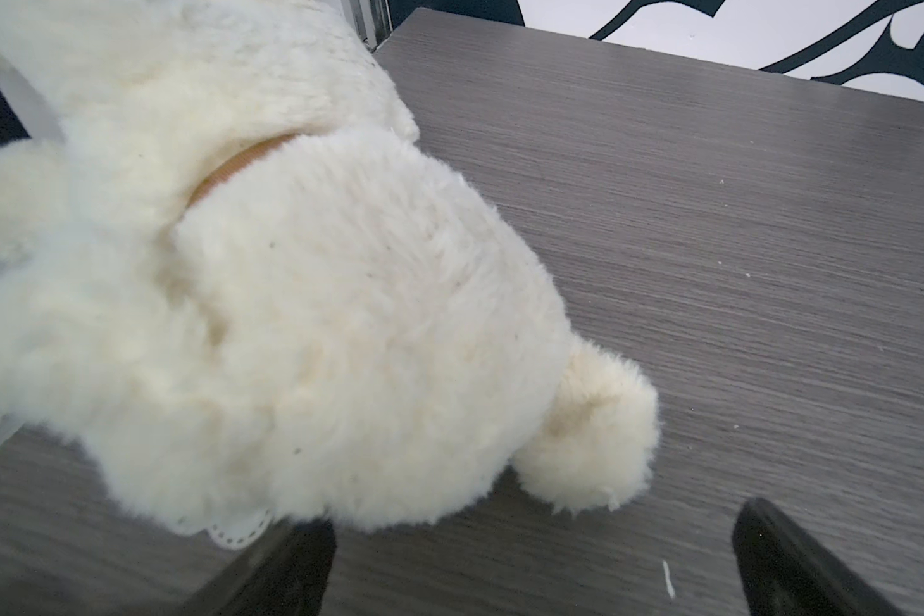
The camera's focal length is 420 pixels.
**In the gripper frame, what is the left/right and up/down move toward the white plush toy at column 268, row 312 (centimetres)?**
Go 5 cm to the left and 5 cm up.

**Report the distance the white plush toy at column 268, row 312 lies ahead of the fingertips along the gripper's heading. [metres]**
Close to 0.01 m.

